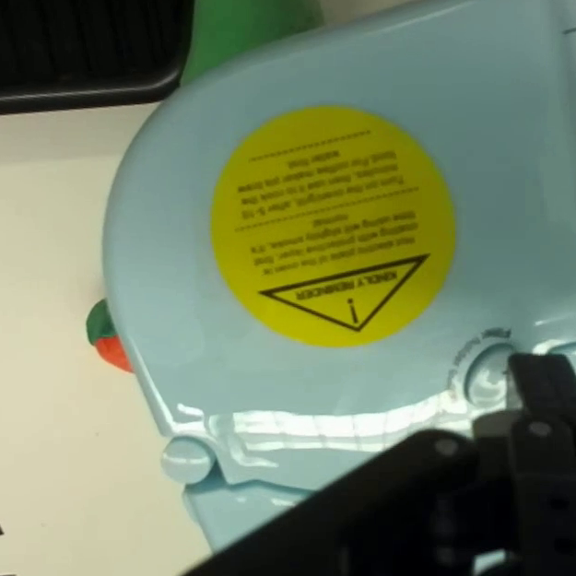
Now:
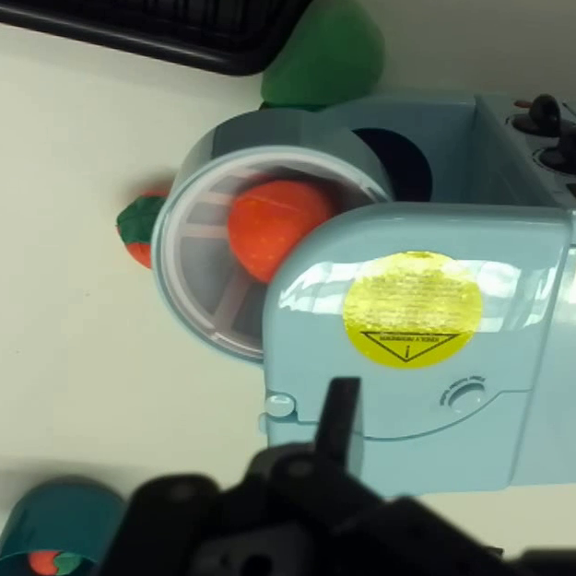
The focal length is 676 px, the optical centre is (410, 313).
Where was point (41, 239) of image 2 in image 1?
[28, 376]
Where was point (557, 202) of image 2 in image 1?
out of view
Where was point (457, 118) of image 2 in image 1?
hidden
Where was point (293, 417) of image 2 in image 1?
[216, 478]
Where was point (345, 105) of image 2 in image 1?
hidden
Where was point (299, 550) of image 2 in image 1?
on the gripper
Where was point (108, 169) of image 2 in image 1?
[72, 269]
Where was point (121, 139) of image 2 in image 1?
[75, 229]
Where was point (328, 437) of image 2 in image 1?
on the gripper
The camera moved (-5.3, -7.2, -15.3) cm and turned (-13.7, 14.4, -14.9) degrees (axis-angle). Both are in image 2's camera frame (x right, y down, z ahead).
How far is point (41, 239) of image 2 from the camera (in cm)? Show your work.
Same point in image 1: (28, 376)
Lens distortion: small
Corrected for the turn = (28, 376) rotated by (13.7, -14.4, 14.9) degrees = (-235, 59)
Parallax in x = -235 - 41 = -276 px
Pixels from centre = -235 - 410 = -645 px
Depth = (focal length * move right - pixels from centre * move ahead) / parallax = (676 * (-5.3) - (-645) * (-15.3)) / (-276) = (-3582.8 - 9868.5) / (-276) = -13451.3 / (-276) = 48.7 cm
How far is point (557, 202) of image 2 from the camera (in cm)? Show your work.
Same point in image 1: out of view, so can't triangulate
Estimated depth: about 30.9 cm
